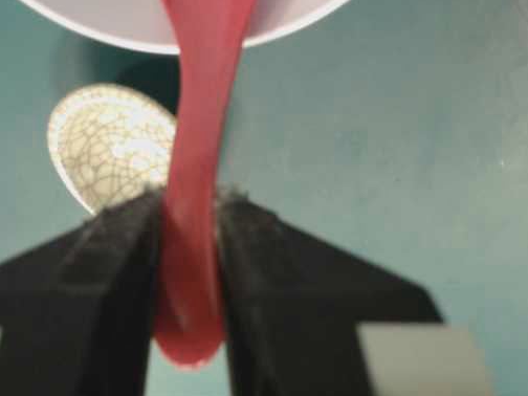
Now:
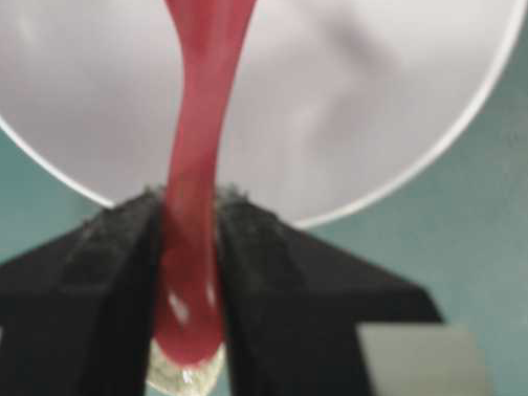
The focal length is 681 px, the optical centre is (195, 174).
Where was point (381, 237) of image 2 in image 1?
[359, 85]
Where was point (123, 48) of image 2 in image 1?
out of view
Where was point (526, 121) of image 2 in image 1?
out of view
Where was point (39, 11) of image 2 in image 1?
out of view
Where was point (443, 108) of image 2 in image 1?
out of view
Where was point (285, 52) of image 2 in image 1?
out of view
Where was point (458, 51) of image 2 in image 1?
out of view
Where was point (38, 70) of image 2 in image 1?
out of view
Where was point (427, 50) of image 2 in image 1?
out of view
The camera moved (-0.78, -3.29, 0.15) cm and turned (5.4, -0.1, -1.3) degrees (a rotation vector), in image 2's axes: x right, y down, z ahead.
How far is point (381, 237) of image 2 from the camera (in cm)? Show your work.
In image 1: (359, 85)
Lens distortion: small
With the camera's turn undone = (359, 85) rotated by (-5.4, 0.1, 1.3) degrees = (360, 153)
Shift in y = 153 − 237 = -84 px
Pixels from centre = 153 − 174 = -21 px
Depth = (focal length × move down − pixels from centre × move ahead) / shift = (681 × (-3.29) − (-21) × 0.15) / (-84) = (-2240.49 − (-3.15)) / (-84) = -2237.34 / (-84) = 26.6 cm
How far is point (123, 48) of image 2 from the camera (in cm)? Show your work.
In image 1: out of view, so can't triangulate
Depth ≈ 23.0 cm
